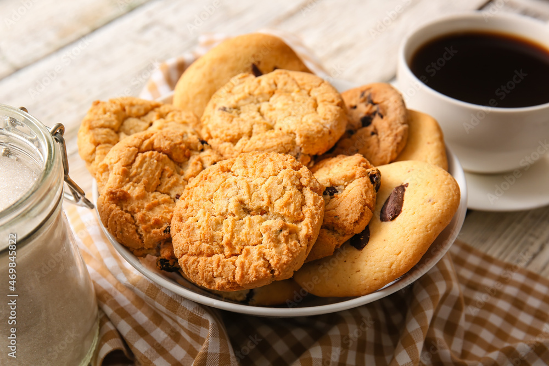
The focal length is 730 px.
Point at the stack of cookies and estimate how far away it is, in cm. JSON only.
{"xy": [270, 179], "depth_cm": 36.7}
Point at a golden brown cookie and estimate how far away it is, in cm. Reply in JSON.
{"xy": [389, 231], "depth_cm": 37.0}
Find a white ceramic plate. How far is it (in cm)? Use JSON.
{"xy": [310, 300], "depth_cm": 39.1}
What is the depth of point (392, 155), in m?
0.414
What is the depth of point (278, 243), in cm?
35.0
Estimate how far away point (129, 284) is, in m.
0.406
